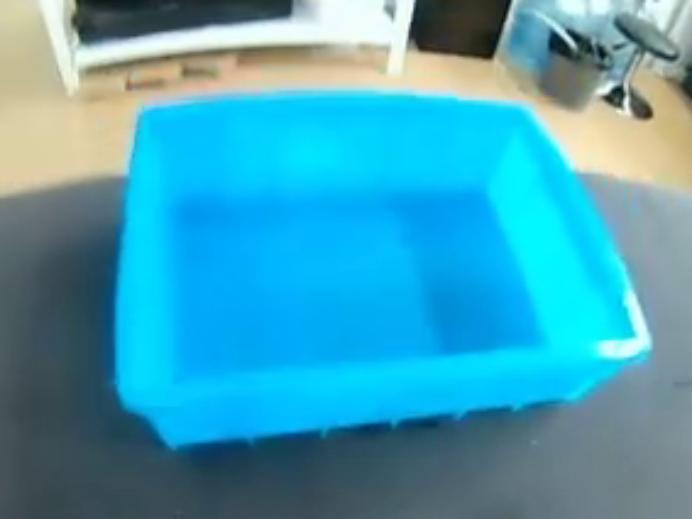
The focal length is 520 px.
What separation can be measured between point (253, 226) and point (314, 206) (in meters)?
0.04

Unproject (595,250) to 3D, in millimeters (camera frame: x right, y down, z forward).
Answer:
(126, -10, 241)

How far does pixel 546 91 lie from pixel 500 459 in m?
1.93

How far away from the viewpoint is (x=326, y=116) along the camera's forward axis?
276 millimetres

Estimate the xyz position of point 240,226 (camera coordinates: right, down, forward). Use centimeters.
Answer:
(-6.0, -2.0, 29.6)

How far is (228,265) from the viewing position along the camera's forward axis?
28.0 centimetres

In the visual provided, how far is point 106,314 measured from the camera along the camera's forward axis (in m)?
0.26

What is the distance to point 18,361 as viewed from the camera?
234 mm

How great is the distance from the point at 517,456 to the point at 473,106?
0.632ft

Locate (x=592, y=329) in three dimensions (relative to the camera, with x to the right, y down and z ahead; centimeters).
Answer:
(12.6, 2.9, 24.0)

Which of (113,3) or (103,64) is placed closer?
(113,3)

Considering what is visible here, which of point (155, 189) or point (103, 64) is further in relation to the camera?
point (103, 64)

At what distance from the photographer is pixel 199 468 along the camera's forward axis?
0.21 metres

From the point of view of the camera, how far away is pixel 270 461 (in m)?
0.22

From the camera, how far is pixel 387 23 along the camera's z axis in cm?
167.3

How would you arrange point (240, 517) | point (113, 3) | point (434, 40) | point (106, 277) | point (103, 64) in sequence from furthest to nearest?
point (434, 40) → point (103, 64) → point (113, 3) → point (106, 277) → point (240, 517)

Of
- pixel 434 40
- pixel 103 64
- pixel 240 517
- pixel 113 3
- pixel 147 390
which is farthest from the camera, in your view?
pixel 434 40

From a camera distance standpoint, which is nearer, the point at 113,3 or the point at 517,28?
the point at 113,3

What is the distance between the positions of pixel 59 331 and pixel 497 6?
1.94m

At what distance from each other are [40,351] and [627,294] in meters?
0.30

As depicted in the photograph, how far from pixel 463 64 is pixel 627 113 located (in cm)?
75.8

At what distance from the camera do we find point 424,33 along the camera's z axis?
1814 millimetres

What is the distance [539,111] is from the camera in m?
1.77
